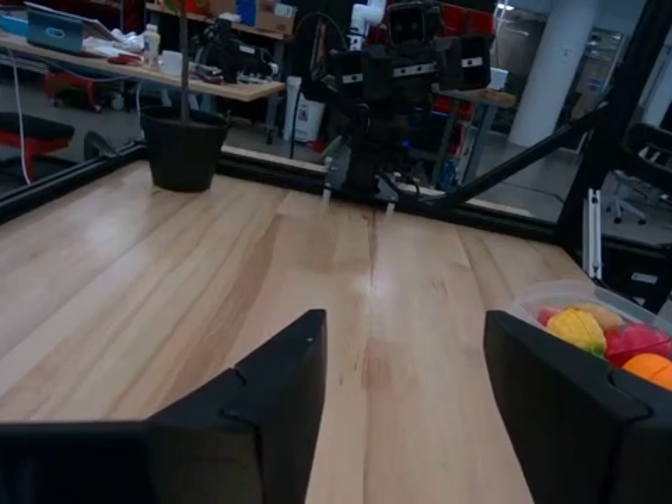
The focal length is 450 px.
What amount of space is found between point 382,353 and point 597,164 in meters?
0.56

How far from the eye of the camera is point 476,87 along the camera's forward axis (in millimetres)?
546

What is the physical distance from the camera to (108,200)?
1.954ft

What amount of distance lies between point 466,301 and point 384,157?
31.2 centimetres

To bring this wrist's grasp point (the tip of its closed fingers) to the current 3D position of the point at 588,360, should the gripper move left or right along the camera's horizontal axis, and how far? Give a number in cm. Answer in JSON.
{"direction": "right", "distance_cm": 2.6}

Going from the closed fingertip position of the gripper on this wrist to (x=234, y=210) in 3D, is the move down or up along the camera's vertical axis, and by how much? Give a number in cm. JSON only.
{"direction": "up", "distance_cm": 7.8}

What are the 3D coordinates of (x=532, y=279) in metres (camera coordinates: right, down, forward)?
(0.277, 0.038, 0.619)

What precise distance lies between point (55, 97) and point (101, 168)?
4.24 m

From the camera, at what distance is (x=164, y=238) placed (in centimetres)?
52.7

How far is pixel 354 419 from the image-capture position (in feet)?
1.08

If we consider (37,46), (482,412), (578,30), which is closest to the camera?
(482,412)

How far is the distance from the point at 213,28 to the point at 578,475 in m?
2.53

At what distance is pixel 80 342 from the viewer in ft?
1.16

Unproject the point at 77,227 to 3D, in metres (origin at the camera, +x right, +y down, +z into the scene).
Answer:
(-0.282, -0.027, 0.514)

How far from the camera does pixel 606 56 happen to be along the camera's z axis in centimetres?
449.1

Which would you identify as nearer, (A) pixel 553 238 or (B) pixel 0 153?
(A) pixel 553 238

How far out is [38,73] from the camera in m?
4.39

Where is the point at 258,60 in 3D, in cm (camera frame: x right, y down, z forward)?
(-39.9, -99.2, 238.6)

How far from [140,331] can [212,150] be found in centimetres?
36.1

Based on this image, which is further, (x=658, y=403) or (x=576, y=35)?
(x=576, y=35)

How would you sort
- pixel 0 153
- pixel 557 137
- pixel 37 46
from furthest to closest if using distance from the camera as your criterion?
1. pixel 0 153
2. pixel 37 46
3. pixel 557 137

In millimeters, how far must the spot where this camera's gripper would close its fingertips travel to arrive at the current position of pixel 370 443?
231

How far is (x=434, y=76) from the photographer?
21.84 inches

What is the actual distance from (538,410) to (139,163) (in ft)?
2.55

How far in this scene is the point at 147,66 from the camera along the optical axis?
2.13 meters

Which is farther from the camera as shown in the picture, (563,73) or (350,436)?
(563,73)

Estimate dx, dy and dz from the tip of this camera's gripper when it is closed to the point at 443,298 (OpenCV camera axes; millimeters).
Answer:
(107, 34, 410)
